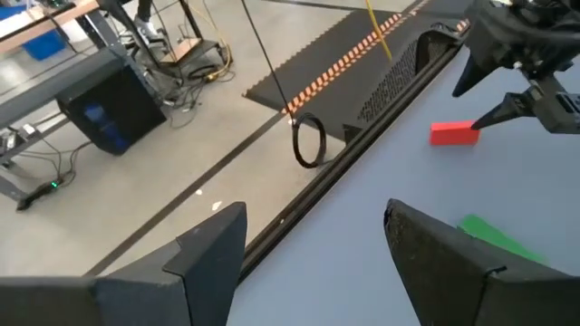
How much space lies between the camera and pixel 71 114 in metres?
1.809

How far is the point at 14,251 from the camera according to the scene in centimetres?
170.7

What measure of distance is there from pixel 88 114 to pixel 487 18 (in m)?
2.205

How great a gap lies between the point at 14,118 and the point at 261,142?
1.556m

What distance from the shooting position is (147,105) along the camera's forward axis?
2135 millimetres

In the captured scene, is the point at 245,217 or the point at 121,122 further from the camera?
the point at 121,122

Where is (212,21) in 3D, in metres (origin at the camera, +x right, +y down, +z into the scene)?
(-0.875, -1.588, 3.198)

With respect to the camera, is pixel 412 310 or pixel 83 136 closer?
pixel 412 310

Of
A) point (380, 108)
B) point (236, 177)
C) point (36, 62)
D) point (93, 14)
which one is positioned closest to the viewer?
point (380, 108)

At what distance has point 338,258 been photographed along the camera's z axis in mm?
339

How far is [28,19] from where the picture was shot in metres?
1.824

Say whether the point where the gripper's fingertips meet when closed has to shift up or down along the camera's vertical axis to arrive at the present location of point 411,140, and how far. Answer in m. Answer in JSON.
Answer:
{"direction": "up", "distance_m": 0.056}

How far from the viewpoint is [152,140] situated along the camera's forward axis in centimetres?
213.6

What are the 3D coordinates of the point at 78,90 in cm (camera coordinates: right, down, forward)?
(-134.6, -47.7, 182.4)

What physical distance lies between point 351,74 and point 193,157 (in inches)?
47.08

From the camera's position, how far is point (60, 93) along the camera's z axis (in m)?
1.853

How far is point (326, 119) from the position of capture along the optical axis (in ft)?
5.803

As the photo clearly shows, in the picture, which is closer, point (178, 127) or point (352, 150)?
point (352, 150)

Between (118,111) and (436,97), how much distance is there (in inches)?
83.12

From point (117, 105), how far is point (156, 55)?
2.947ft

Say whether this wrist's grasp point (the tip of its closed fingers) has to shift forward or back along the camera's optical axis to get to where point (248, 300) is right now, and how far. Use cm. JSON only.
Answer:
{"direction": "forward", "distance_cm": 21.9}

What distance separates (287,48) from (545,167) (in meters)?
2.413

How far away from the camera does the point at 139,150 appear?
82.63 inches

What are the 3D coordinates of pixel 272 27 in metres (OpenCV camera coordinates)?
(-0.199, -1.376, 2.905)

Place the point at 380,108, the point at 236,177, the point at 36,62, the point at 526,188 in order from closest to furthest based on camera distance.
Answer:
the point at 526,188 < the point at 380,108 < the point at 236,177 < the point at 36,62

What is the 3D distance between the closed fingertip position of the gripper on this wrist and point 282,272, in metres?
0.256

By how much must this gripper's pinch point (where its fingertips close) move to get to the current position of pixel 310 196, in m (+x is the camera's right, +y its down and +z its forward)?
(0.014, 0.022, 0.281)
